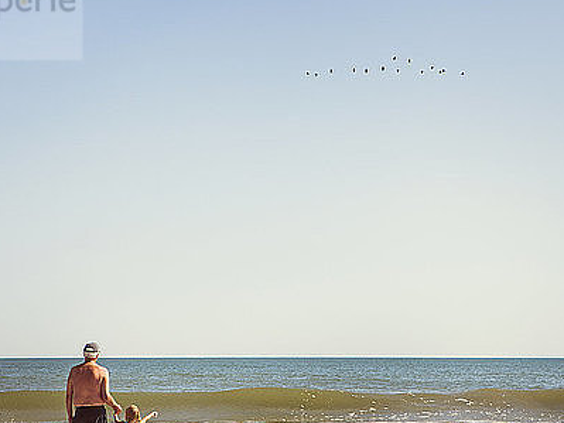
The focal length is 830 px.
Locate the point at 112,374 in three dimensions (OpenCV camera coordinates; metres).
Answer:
(-16.12, 15.47, 78.33)

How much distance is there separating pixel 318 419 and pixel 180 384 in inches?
1159

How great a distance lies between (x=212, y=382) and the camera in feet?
171

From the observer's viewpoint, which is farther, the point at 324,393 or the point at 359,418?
the point at 324,393

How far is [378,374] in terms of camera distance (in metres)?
71.1

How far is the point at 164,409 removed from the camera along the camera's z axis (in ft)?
85.8

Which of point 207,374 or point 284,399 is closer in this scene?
point 284,399

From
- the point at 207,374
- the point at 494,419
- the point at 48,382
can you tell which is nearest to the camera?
the point at 494,419

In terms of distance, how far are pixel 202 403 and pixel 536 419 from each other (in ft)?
34.5

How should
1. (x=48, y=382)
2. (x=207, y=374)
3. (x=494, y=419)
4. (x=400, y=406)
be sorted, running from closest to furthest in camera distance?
(x=494, y=419) < (x=400, y=406) < (x=48, y=382) < (x=207, y=374)

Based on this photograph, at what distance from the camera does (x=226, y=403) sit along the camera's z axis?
89.1ft

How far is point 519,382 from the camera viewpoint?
2436 inches

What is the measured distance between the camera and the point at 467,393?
3132cm

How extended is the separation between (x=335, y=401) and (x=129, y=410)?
1670cm

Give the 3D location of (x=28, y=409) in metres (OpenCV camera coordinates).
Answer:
(-7.89, 6.18, 25.69)

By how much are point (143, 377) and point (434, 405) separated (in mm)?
42433

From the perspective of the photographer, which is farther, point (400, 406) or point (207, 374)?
point (207, 374)

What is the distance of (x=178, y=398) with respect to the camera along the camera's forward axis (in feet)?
91.3

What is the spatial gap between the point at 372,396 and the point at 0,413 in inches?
497

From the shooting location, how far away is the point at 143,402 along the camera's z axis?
27.6m

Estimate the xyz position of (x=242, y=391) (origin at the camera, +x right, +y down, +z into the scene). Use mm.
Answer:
(-1418, 6437, 29433)

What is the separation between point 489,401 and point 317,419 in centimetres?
877

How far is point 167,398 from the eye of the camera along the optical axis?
28.0 m
